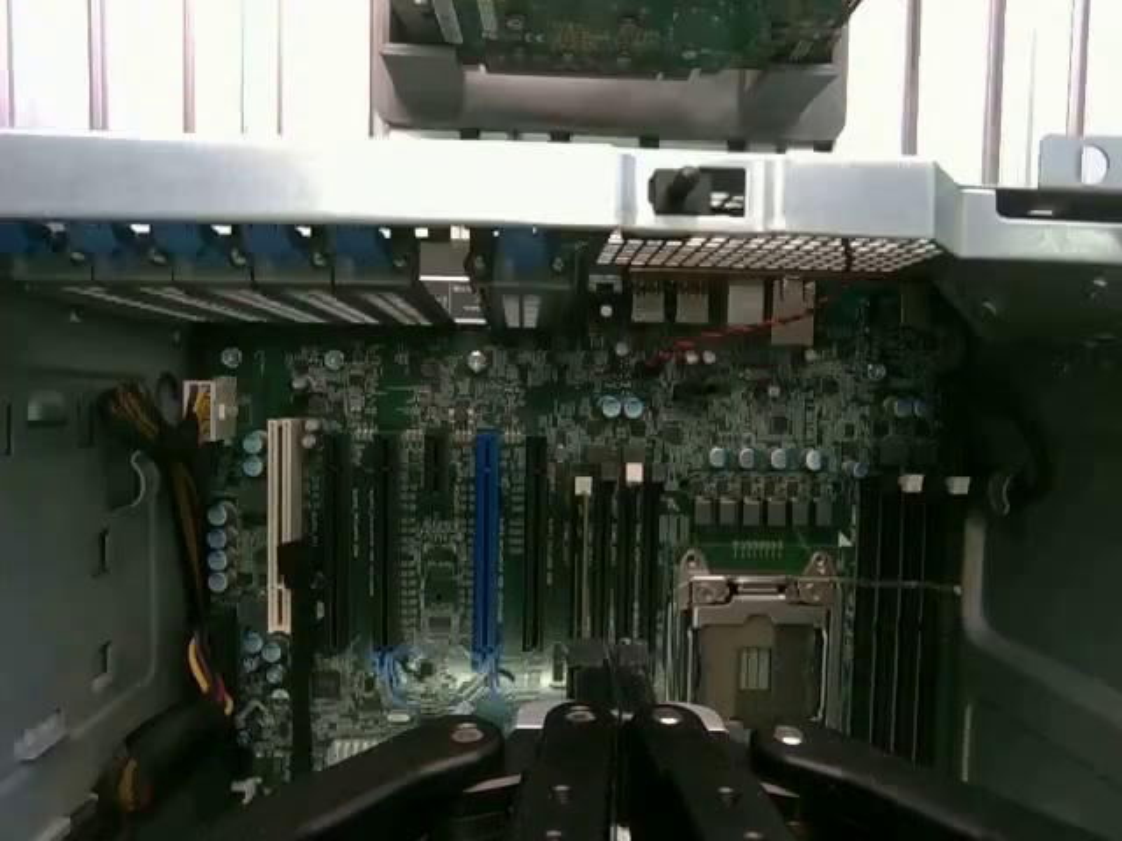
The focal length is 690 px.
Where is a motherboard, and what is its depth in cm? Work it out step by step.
Location: (446, 507)
Edge pixels: (208, 560), (858, 504)
Apparent span = √((858 - 208)² + (560 - 504)²) = 652 px
Real span ≈ 27.3 cm
Distance from the camera = focal length · real span / apparent span = 690 · 27.3 / 652 = 28.9 cm
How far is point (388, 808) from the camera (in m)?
0.081
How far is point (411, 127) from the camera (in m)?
0.300
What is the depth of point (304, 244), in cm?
17.1
